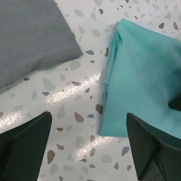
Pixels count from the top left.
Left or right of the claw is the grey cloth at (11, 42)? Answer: left
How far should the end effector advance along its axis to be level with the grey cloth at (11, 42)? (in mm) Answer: 120
